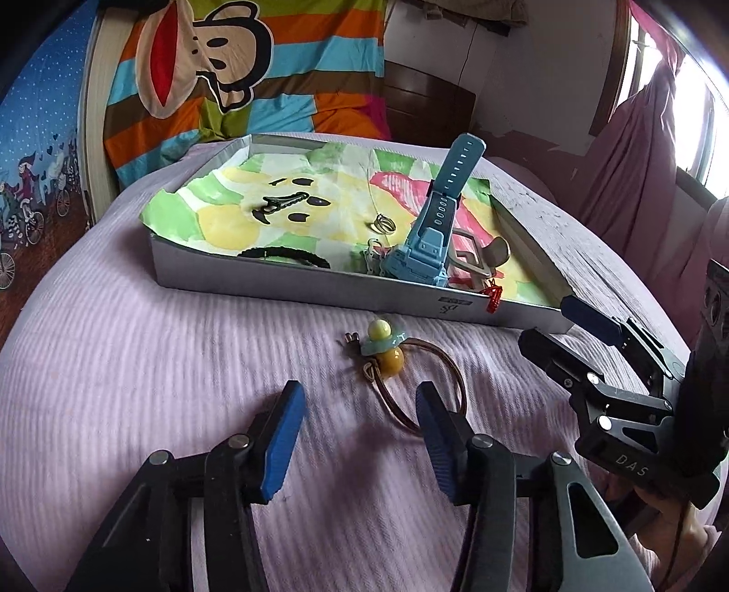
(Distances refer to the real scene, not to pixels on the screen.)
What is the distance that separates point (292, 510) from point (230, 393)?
0.06 m

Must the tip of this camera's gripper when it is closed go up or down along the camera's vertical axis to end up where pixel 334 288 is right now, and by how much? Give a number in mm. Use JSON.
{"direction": "up", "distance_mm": 51}

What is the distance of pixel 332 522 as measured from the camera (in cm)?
8.7

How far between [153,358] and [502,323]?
216mm

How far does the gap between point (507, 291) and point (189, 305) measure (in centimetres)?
25.5

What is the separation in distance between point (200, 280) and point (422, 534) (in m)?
0.16

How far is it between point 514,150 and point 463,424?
1606mm

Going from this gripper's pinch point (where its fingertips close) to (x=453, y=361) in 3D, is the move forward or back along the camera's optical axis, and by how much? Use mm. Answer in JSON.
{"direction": "forward", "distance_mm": 25}

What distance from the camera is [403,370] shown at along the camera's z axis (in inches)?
5.83

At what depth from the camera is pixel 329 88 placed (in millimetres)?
953

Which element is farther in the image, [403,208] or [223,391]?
[403,208]

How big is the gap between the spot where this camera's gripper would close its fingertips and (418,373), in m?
0.04

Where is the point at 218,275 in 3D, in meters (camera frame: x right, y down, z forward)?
(-0.074, -0.022, 0.132)

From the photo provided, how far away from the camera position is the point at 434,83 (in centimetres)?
116.3

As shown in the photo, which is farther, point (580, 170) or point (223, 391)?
point (580, 170)

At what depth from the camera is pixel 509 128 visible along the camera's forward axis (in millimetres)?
1128

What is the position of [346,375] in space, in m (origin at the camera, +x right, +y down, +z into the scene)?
(-0.006, 0.028, 0.135)

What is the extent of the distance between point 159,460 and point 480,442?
0.315ft

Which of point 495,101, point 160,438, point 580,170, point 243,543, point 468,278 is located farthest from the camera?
point 495,101

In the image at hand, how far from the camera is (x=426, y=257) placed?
0.529 ft

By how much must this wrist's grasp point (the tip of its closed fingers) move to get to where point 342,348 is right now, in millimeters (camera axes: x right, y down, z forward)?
(-9, -19, 13)

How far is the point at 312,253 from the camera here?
182mm

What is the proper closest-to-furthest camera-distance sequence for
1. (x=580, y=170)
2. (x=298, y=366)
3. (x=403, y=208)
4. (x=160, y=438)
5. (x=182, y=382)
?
(x=160, y=438) < (x=182, y=382) < (x=298, y=366) < (x=403, y=208) < (x=580, y=170)

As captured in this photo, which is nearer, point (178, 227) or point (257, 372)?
point (257, 372)

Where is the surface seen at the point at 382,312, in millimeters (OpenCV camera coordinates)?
(13, -3, 169)

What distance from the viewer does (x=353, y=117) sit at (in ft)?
3.32

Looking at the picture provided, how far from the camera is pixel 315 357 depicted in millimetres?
135
